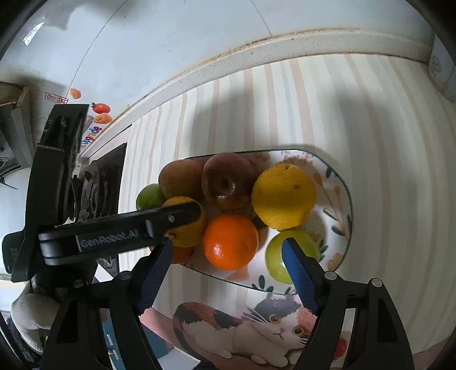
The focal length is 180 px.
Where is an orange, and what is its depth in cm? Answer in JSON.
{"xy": [229, 242], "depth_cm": 16.4}
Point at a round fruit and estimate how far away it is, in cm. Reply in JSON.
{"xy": [283, 196], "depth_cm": 13.9}
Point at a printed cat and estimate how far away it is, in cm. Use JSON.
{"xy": [256, 327], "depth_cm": 19.3}
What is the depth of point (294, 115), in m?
0.204
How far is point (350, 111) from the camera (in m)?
0.164
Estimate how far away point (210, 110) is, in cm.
27.9
